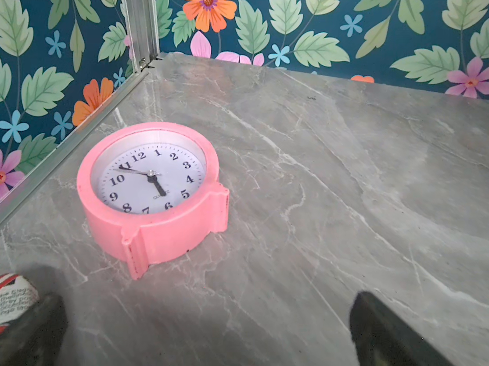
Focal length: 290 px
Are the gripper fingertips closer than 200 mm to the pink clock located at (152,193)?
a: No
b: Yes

b

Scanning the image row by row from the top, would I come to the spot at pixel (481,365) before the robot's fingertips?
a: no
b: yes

a

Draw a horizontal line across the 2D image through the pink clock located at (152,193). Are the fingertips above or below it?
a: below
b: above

a

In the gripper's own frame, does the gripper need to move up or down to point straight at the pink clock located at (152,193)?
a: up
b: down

b

